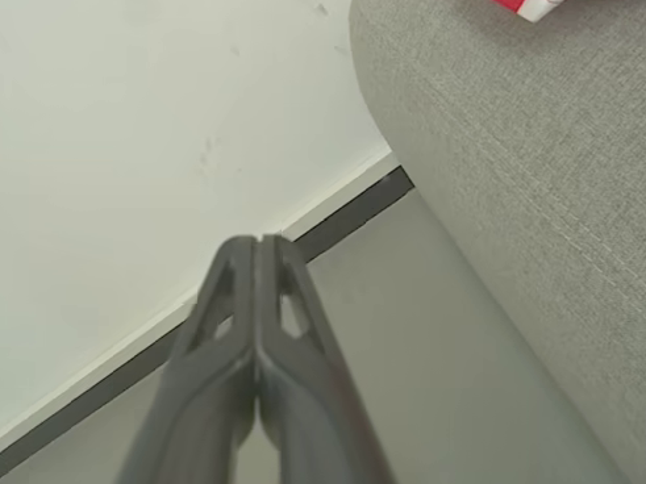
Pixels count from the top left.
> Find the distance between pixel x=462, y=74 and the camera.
Estimated at 32.6 centimetres.
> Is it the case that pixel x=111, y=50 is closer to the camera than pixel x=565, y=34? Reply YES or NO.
NO
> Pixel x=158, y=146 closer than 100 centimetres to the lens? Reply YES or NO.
YES
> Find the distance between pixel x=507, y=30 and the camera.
About 30.3 centimetres from the camera.
